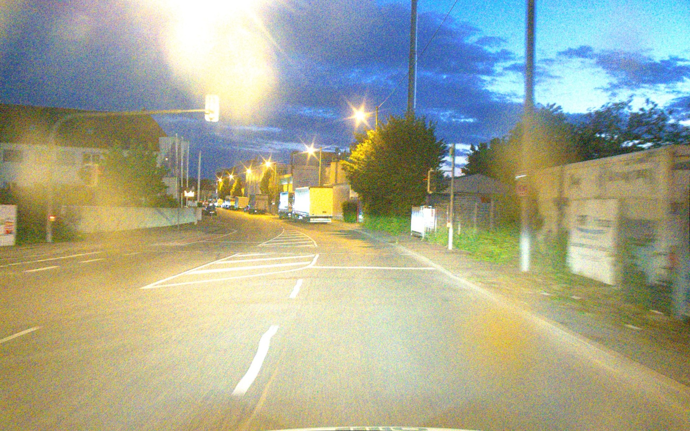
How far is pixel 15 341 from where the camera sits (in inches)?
272

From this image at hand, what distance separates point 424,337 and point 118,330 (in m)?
3.98

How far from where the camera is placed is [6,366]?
5786 millimetres

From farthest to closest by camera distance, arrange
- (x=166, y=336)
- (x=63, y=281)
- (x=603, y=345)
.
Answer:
(x=63, y=281) → (x=166, y=336) → (x=603, y=345)

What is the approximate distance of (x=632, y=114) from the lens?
35445mm

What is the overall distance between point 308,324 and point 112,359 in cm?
283

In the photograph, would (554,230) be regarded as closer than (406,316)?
No

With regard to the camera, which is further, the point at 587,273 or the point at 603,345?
the point at 587,273

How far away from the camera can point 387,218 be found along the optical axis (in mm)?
44246

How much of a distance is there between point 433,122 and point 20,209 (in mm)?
26515

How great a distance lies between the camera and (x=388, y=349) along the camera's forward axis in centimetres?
684

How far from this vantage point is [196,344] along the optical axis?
6.89 metres

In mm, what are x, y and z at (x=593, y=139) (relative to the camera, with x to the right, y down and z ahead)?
(15039, -4288, 35978)

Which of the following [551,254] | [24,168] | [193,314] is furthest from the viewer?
[24,168]

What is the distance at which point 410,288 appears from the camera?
12.8 m

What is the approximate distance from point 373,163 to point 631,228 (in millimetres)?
30751

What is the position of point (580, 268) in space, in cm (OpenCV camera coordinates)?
(504, 119, 1271)

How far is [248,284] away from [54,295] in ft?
12.5

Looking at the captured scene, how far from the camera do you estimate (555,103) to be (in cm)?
4723

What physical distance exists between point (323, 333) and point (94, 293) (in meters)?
5.68

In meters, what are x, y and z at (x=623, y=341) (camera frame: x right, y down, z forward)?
(3.27, 1.48, 6.95)

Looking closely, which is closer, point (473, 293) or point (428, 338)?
point (428, 338)

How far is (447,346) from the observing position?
7.01 meters
